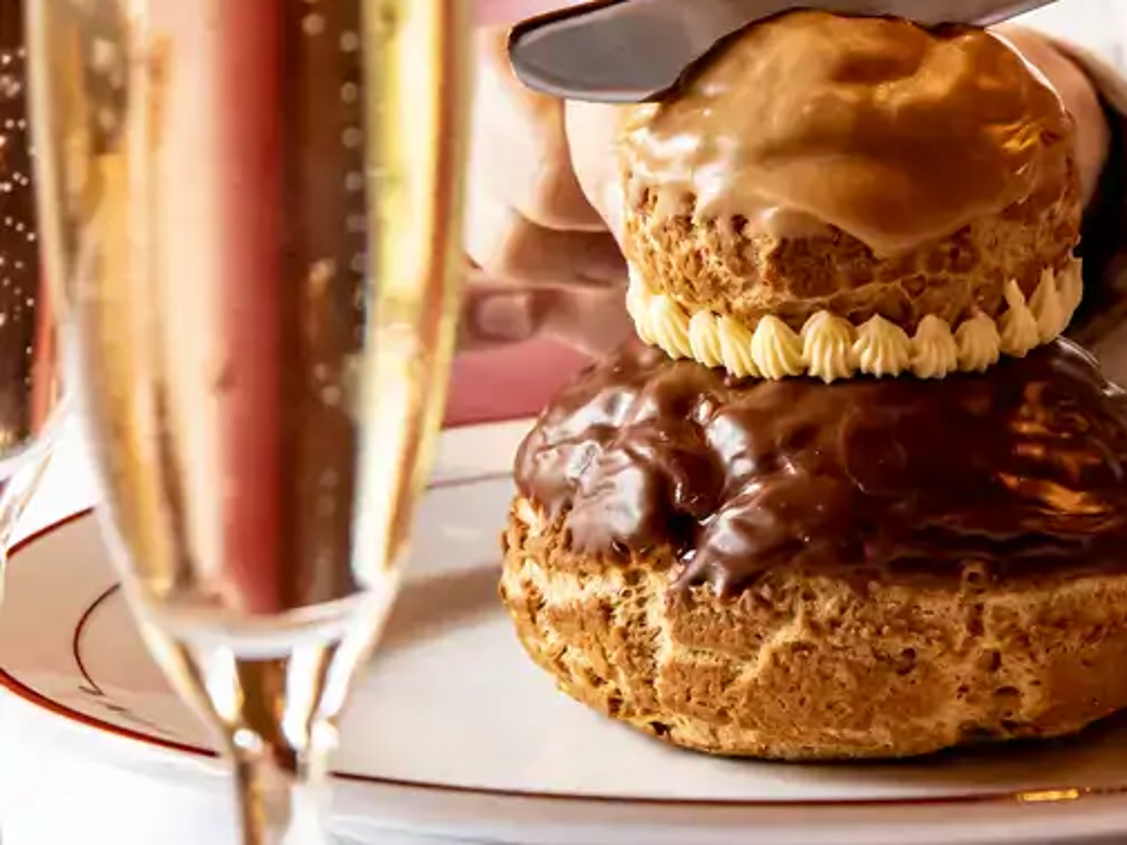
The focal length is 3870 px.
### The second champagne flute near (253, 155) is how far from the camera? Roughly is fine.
0.45 m

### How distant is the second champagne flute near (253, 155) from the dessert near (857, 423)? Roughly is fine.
0.18 m

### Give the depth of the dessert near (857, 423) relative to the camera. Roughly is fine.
0.61 m

